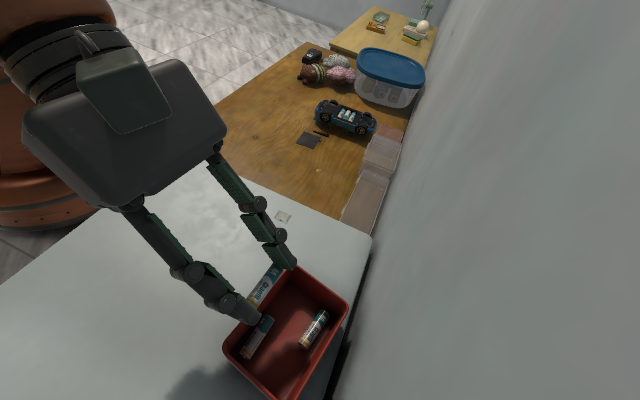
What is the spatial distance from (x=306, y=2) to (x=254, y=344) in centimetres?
285.5

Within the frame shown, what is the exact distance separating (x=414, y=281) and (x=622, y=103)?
0.15 meters

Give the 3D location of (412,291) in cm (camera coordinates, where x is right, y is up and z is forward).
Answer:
(7.1, -7.0, 19.6)

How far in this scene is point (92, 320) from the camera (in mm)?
294

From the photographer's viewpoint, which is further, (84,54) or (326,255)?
(326,255)

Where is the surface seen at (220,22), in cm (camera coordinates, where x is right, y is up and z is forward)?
(-78.6, 140.2, 202.8)

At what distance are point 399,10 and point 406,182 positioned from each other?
2.36 m

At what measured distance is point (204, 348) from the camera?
297 millimetres

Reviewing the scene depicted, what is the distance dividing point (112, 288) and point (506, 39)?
20.09 inches

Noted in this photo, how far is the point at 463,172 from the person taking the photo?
20.1 cm

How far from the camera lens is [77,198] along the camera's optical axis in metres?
0.76

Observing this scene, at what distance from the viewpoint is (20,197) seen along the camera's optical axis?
68.4cm

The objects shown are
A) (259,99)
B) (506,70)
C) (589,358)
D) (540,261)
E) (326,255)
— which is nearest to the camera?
(589,358)

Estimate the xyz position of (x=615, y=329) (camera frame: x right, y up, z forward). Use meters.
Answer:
(0.072, -0.031, 0.062)

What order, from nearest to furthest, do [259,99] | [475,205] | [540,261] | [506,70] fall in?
[540,261]
[475,205]
[506,70]
[259,99]

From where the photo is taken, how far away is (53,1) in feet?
0.41

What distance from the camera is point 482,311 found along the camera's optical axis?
0.11m

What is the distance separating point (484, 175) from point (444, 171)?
8.7 centimetres

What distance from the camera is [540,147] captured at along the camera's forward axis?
4.78 inches

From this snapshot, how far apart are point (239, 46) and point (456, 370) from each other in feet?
7.14

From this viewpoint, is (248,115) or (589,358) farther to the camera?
(248,115)

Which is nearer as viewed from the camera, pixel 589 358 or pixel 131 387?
pixel 589 358

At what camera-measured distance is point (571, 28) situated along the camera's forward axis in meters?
0.14
